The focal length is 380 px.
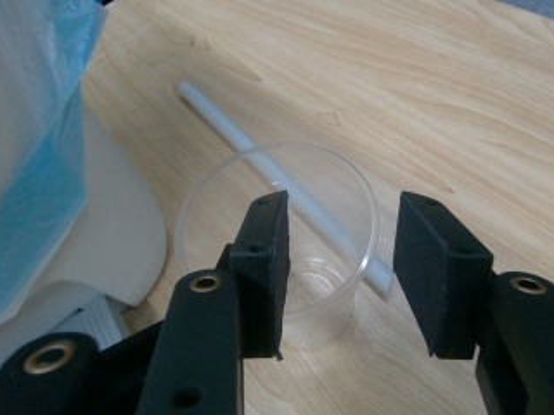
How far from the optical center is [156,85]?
33.3cm

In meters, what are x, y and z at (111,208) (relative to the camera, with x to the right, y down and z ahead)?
(-0.077, 0.000, 0.182)

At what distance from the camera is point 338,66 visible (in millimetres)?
304

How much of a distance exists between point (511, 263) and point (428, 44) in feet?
0.64

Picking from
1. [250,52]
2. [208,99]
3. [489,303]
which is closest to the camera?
[489,303]

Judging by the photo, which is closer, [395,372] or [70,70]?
[70,70]

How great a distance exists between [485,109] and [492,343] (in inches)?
9.20

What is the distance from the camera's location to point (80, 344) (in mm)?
60

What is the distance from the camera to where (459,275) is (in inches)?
2.82

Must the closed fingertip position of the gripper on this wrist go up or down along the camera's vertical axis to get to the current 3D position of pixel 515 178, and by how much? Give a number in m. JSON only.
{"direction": "up", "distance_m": 0.024}

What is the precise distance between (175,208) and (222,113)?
85 mm

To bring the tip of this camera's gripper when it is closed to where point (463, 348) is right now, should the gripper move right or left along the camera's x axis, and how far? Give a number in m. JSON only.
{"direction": "right", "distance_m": 0.021}

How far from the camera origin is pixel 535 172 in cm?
22.1

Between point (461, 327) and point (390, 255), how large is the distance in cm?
14.0

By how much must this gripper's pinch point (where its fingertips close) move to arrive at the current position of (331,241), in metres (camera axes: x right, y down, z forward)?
(0.015, 0.014, 0.112)

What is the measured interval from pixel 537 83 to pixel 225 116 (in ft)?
0.76

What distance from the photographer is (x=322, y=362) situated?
7.45 inches

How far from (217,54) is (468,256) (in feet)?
1.05

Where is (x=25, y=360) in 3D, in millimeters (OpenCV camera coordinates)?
(-37, 23, 58)

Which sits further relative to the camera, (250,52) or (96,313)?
(250,52)

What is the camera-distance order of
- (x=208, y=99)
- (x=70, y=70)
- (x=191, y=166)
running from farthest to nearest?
1. (x=208, y=99)
2. (x=191, y=166)
3. (x=70, y=70)

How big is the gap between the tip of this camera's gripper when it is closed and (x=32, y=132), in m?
0.11

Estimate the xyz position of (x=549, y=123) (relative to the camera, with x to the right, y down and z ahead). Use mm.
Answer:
(183, -56, 237)

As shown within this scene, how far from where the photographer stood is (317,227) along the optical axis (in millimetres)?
230

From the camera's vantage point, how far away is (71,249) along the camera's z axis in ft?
0.54

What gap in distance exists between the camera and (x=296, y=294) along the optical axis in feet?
0.69

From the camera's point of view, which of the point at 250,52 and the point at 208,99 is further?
the point at 250,52
